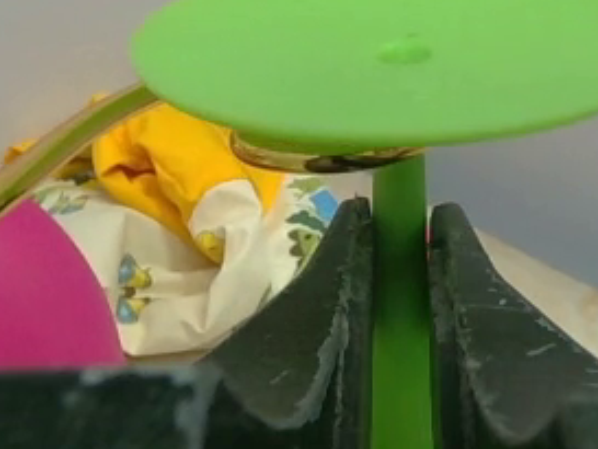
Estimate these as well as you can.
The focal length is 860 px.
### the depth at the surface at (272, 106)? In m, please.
Around 0.101 metres.

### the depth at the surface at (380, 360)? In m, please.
Around 0.126 metres.

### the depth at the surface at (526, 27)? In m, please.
Around 0.120 metres.

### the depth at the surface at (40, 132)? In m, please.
Around 0.653 metres.

